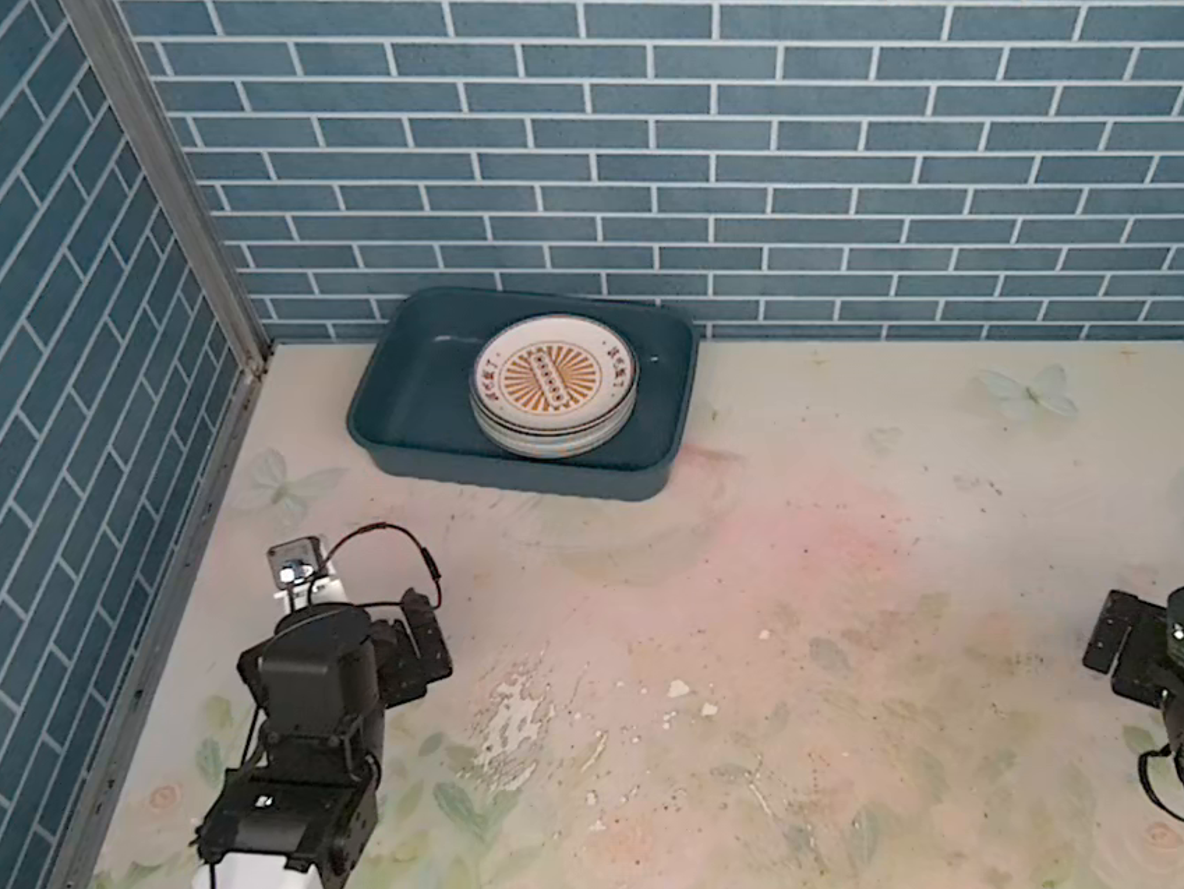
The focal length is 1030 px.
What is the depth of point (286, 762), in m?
0.627
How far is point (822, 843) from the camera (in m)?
0.868
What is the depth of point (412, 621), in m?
0.775
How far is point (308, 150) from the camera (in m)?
1.081
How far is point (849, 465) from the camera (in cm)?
112.7
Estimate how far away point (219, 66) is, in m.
1.010
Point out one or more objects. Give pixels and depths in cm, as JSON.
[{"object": "teal plastic bin", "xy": [416, 427], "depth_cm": 116.3}, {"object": "orange sunburst plate", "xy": [548, 385], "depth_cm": 113.0}]
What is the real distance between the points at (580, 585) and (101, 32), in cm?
68.8
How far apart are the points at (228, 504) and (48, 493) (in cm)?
22.1
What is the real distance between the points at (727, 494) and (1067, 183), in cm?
49.3
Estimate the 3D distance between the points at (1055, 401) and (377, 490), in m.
0.777
